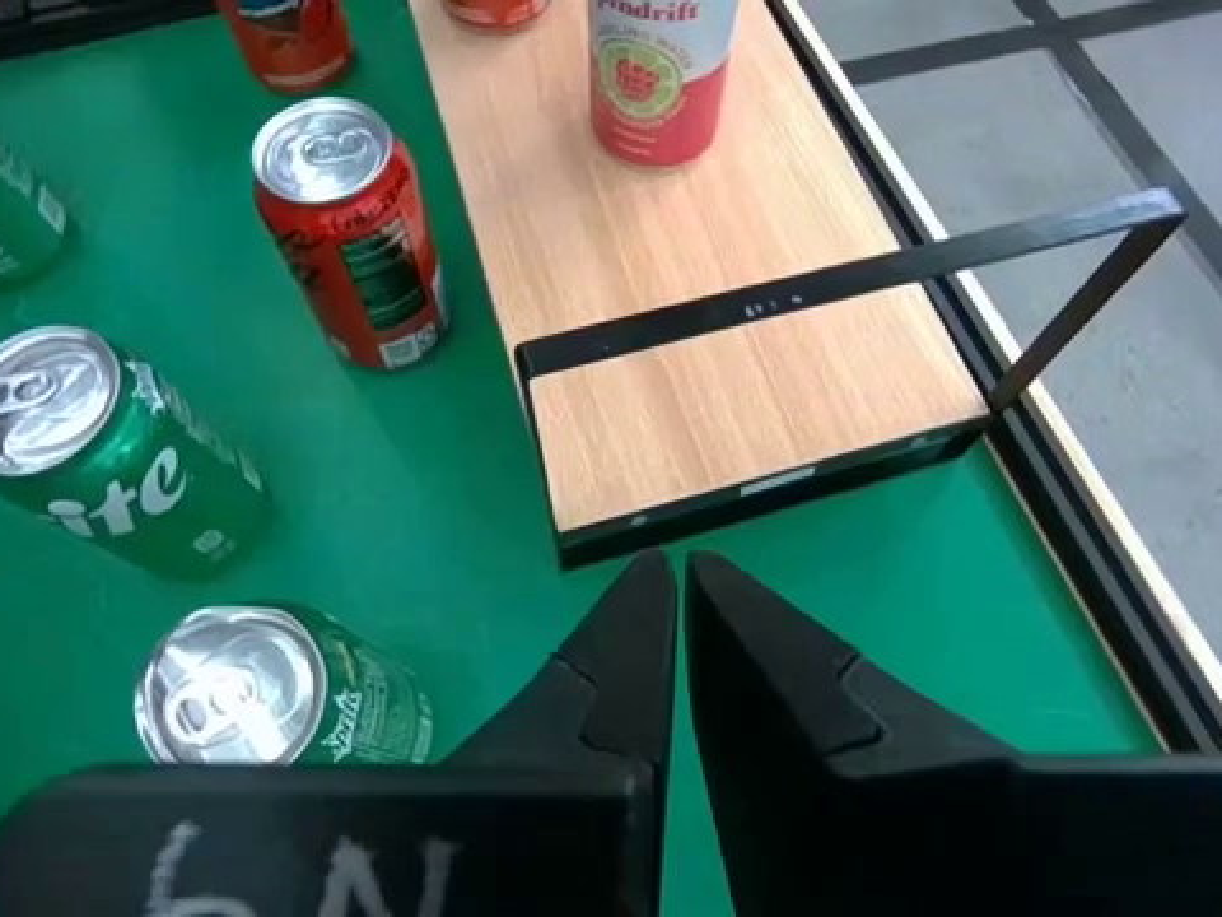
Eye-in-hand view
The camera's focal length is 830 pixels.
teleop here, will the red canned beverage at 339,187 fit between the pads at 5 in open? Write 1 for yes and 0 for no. 1
